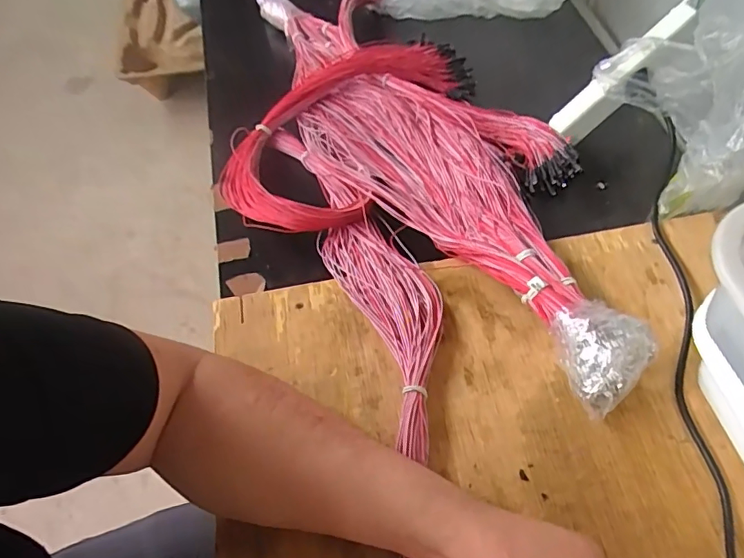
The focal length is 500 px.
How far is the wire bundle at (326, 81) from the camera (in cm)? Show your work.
Edge pixels: (412, 44), (272, 230)
Real span ≈ 30.0 cm
Apparent span = √((412 - 272)² + (230 - 44)²) = 233 px
Distance from the camera = focal length · real span / apparent span = 500 · 30.0 / 233 = 64.4 cm
